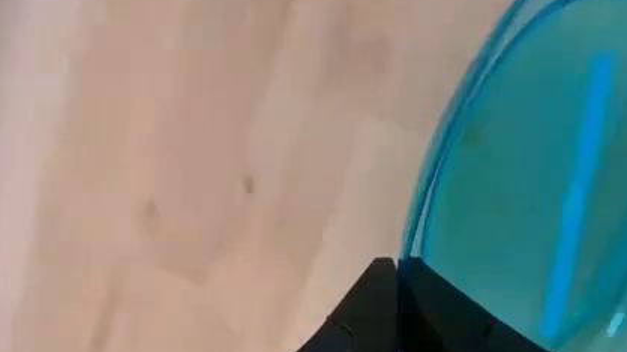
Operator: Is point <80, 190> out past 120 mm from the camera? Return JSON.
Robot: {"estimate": true}
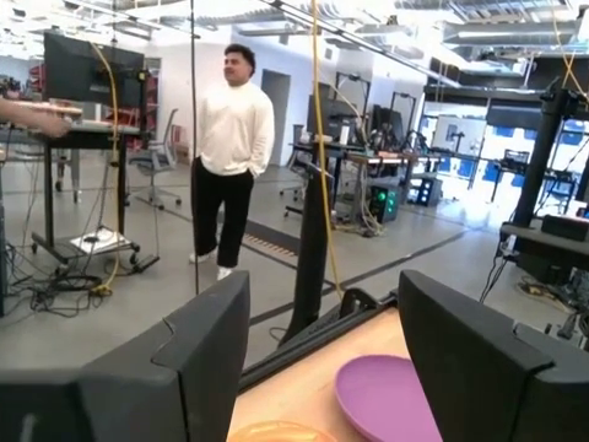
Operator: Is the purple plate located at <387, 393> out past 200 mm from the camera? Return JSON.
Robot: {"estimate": true}
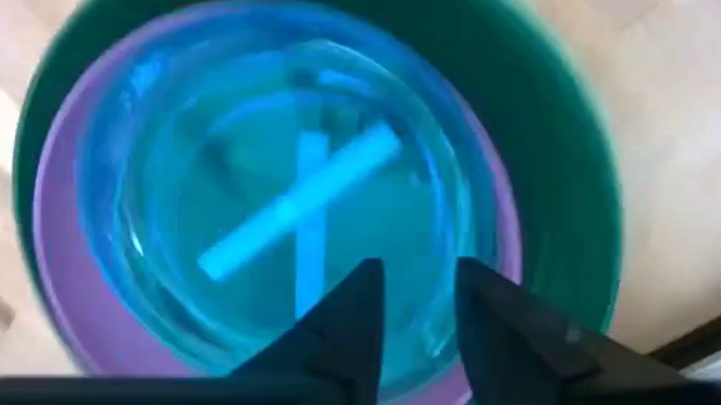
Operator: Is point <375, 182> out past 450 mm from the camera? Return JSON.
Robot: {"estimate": false}
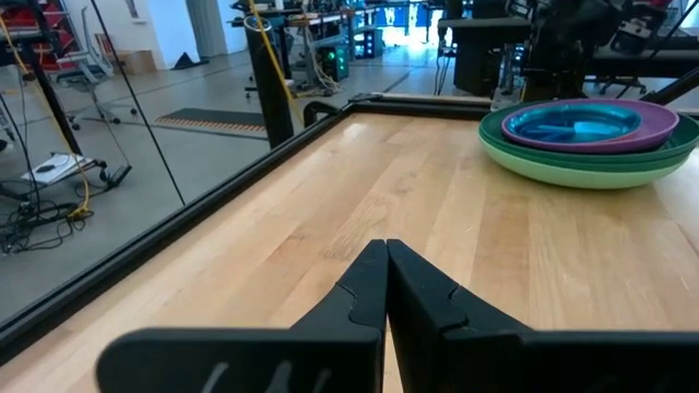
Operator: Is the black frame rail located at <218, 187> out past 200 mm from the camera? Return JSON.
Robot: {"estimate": true}
